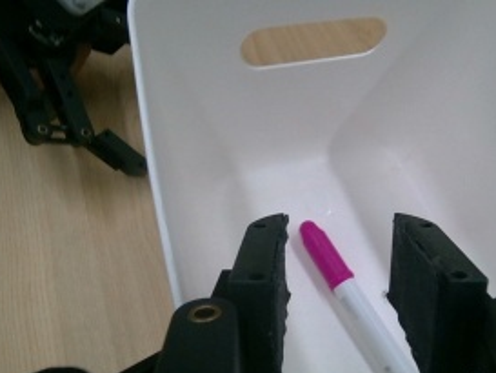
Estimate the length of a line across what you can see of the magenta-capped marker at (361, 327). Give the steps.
Real size ≈ 2.3 cm
Edge pixels: (348, 335), (379, 316)
Apparent size = √((379 - 348)² + (335 - 316)²) = 36 px
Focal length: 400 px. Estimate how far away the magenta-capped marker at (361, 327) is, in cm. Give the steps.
Depth = focal length × real size / apparent size = 400 × 2.3 / 36 = 25.6 cm
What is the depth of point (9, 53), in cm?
20.6
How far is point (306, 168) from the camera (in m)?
0.284
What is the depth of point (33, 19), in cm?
21.2
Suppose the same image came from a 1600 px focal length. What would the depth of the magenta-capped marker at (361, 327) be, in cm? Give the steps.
Depth = focal length × real size / apparent size = 1600 × 2.3 / 36 = 102.2 cm
